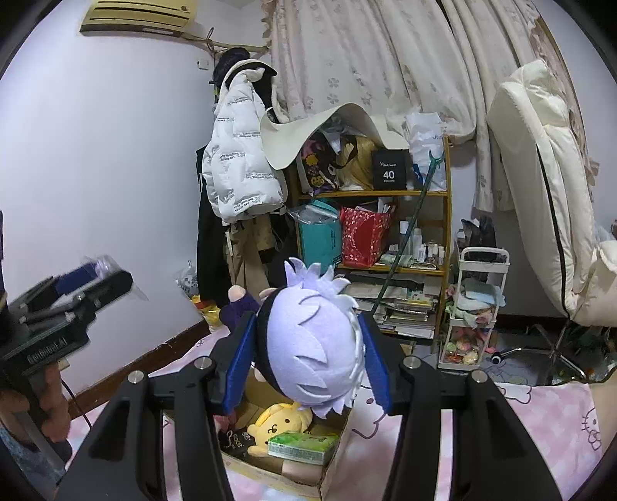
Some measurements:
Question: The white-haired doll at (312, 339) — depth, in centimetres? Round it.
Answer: 9 centimetres

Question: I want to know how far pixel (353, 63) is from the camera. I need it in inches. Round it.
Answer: 38 inches

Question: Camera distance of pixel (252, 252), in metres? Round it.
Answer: 1.16 metres

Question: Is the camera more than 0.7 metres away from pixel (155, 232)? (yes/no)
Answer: yes

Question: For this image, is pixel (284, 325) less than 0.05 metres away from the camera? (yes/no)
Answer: no

